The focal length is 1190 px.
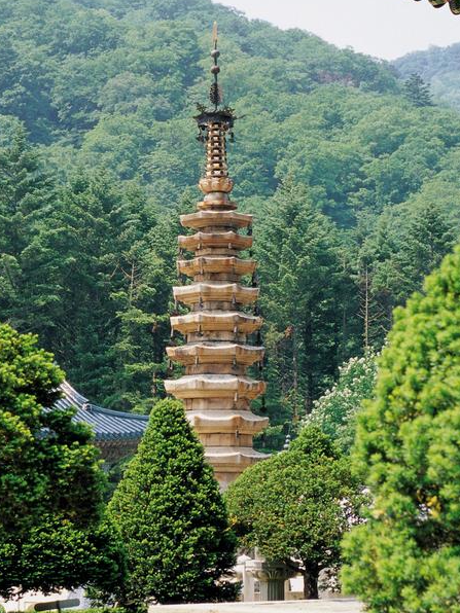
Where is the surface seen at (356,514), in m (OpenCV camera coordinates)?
(1.97, 3.25, 18.42)

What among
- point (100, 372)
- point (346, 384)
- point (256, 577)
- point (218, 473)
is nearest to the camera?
point (256, 577)

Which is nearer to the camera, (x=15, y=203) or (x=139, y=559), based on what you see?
(x=139, y=559)

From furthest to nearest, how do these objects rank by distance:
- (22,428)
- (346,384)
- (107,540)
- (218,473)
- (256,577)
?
(346,384), (218,473), (256,577), (107,540), (22,428)

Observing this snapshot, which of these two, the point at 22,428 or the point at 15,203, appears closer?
the point at 22,428

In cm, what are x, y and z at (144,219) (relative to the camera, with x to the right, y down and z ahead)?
(-457, -465, 6355)

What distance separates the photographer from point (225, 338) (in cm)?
3340

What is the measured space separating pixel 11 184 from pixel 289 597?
3573 centimetres

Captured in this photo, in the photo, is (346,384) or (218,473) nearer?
(218,473)

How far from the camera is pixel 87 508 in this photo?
8659mm

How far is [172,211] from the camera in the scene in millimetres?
63437

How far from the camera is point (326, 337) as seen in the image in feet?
197

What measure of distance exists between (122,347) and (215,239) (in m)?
20.3

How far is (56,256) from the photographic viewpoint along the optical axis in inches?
2161

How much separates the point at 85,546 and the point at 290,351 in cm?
4351

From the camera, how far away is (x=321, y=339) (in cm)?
5998

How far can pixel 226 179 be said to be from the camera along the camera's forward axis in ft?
115

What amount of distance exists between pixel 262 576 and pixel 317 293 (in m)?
38.7

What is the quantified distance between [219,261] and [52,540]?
1720cm

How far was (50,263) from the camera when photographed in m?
53.9

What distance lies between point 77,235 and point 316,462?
132 feet

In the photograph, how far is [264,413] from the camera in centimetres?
5330

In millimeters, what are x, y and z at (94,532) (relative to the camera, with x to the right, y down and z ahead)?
(-2004, 3332, 17353)
